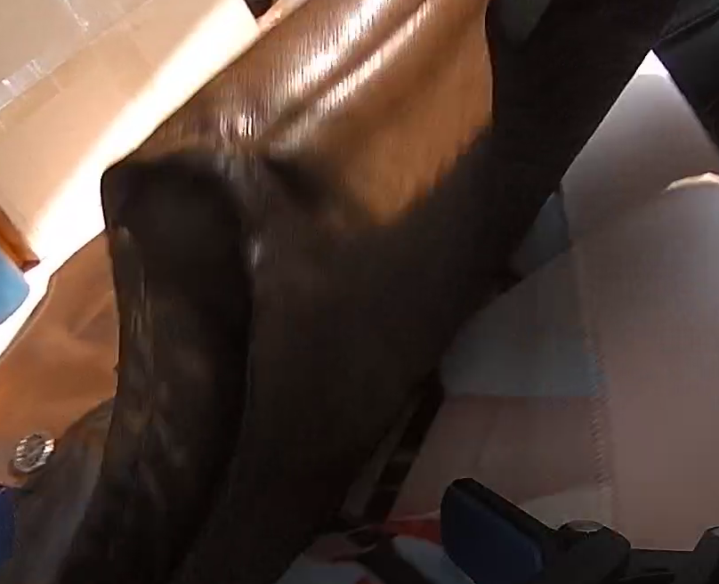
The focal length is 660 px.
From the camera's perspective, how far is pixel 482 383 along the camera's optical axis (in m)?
0.196

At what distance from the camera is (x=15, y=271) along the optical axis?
51.3cm

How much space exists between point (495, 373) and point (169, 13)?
643mm

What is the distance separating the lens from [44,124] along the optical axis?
1.866ft

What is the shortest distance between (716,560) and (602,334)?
0.345 ft

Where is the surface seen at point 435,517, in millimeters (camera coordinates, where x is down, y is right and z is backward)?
(58, 21, -166)

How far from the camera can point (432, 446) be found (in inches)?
7.31

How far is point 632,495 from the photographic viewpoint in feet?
0.464

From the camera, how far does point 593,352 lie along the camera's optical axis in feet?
0.598

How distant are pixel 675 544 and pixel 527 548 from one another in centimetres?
4.9

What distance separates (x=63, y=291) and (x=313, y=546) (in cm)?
32.2

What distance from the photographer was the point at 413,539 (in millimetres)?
162

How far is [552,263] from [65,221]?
0.505 metres

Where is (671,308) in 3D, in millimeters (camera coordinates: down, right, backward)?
(4, 92, -180)

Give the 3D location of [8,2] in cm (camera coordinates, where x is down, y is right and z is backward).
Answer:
(-29.0, -32.6, -53.7)

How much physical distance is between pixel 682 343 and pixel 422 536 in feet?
0.289

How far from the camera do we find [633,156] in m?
0.250

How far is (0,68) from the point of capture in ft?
1.740
